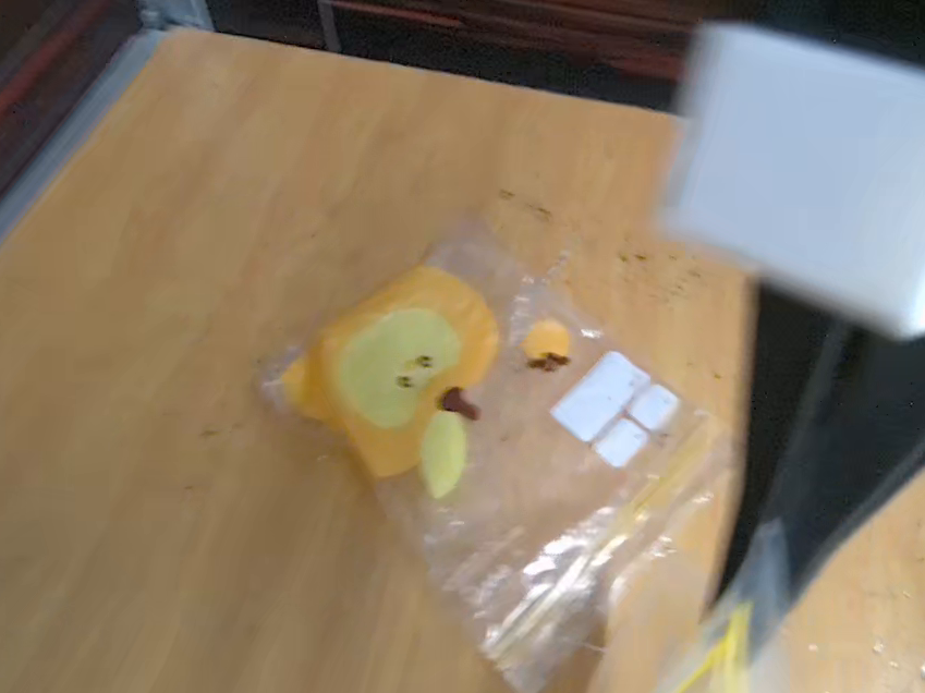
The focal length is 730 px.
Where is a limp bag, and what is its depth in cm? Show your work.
Position in the image: (539, 461)
Edge pixels: (389, 285), (626, 570)
Size in the image = √((626 - 389)² + (570 - 285)²) = 371 px
True size ≈ 19.5 cm
Depth = focal length · true size / size in the image = 730 · 19.5 / 371 = 38.4 cm
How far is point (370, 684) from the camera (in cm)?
33.0
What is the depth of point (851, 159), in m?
0.070
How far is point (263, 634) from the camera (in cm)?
33.9
